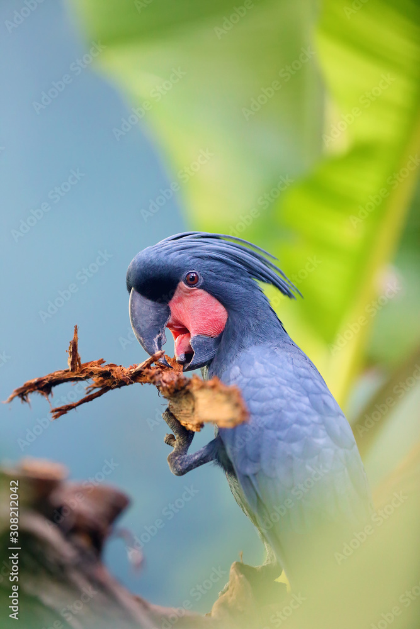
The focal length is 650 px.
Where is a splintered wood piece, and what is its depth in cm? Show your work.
Pixel: (151, 371)
Endpoints: (17, 388), (244, 403)
Span in pixels = √((244 − 17)² + (403 − 388)²) = 227 px
Physical span ≈ 23.0 cm
Depth = focal length × physical span / span in pixels = 650 × 23.0 / 227 = 65.9 cm
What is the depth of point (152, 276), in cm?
76.6
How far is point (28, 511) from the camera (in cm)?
85.9
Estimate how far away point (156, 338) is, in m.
0.785
